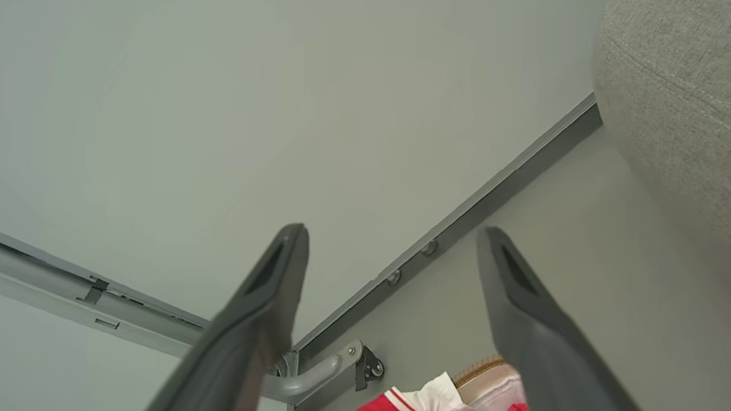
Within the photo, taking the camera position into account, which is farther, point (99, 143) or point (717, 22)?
point (99, 143)

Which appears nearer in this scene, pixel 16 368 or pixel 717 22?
pixel 717 22

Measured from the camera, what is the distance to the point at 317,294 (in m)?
0.856

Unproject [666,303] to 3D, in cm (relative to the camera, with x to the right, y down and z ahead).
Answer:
(35.1, 11.4, 47.8)

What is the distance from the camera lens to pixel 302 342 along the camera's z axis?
948mm

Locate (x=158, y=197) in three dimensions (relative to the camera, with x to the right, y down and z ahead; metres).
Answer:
(-0.336, -0.012, 0.695)

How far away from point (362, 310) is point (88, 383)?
0.524 m

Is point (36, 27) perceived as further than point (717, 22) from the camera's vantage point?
Yes

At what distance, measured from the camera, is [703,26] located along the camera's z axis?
0.228m

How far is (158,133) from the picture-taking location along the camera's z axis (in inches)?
24.74

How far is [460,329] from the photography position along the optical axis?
0.706 metres

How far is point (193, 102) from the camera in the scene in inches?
23.83

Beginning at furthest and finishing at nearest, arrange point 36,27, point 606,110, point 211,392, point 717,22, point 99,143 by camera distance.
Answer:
point 99,143 → point 36,27 → point 606,110 → point 717,22 → point 211,392

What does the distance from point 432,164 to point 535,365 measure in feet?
2.078

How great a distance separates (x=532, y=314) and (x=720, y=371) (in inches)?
19.18

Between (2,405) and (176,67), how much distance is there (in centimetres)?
50.0

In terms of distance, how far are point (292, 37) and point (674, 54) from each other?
0.445m

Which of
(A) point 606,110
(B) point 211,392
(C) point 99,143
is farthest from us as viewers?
(C) point 99,143

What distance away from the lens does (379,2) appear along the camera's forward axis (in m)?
0.545

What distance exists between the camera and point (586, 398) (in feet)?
0.208

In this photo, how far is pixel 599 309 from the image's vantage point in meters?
0.538

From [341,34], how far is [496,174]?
0.346 m

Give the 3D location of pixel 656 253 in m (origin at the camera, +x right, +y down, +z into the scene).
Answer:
(0.365, 0.061, 0.517)
